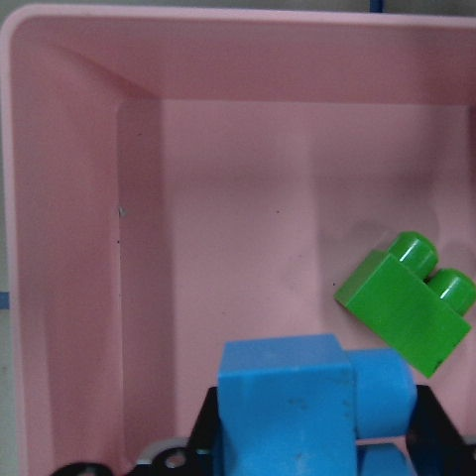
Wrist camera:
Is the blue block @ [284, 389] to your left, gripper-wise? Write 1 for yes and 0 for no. 1
